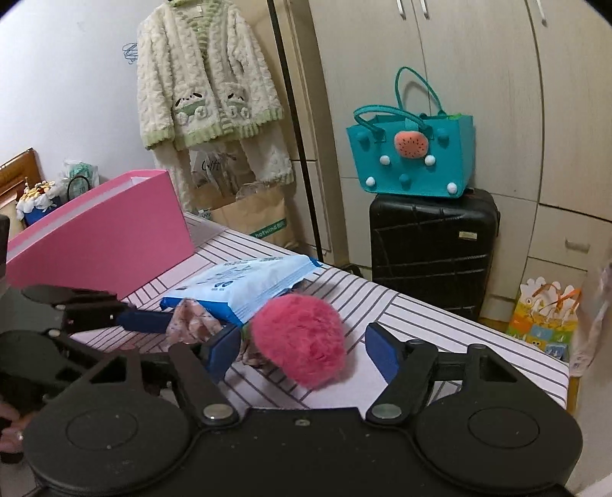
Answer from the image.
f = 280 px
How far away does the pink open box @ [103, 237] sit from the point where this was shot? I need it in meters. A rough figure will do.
0.24 meters
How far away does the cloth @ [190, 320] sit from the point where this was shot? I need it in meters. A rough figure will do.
0.17 meters
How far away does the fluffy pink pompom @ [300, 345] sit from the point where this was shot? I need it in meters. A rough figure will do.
0.14 meters
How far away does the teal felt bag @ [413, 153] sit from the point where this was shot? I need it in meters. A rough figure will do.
0.59 meters
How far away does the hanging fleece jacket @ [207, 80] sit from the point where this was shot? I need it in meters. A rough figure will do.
0.83 meters
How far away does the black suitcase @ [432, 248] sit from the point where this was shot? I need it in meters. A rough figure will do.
0.68 meters
